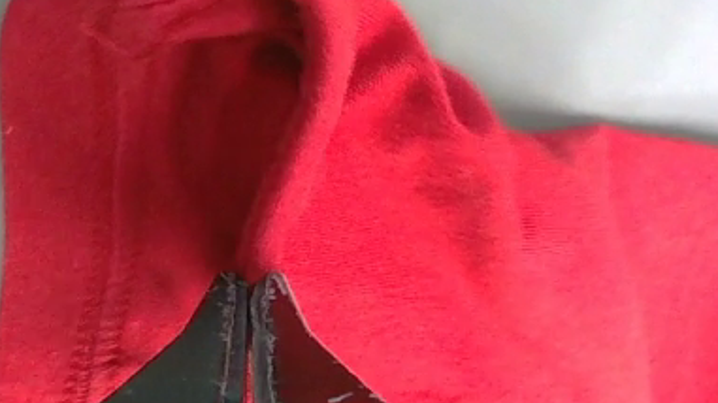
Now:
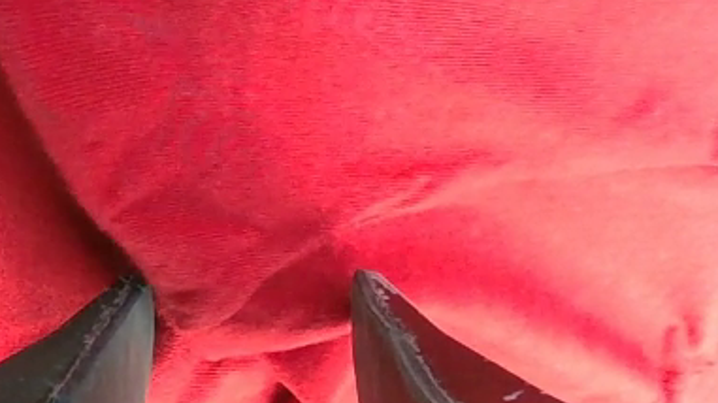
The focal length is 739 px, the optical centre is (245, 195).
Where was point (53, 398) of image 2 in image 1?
on the gripper
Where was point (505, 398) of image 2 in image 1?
on the gripper
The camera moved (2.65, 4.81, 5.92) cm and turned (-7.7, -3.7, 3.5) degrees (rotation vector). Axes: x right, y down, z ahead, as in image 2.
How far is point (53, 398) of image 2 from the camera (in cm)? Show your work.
Same point in image 1: it moves with the camera, so can't triangulate
Estimated depth ≈ 8.4 cm
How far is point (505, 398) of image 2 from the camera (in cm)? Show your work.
Same point in image 1: it moves with the camera, so can't triangulate
Estimated depth ≈ 8.4 cm
